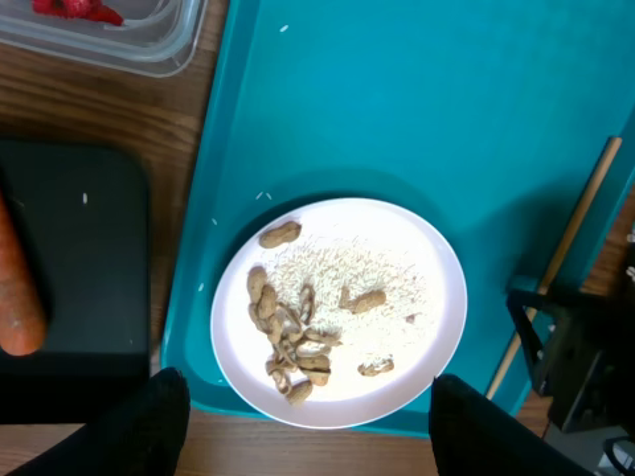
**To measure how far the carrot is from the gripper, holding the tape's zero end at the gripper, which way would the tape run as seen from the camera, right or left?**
Left.

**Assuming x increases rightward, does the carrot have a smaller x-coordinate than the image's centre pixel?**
Yes.

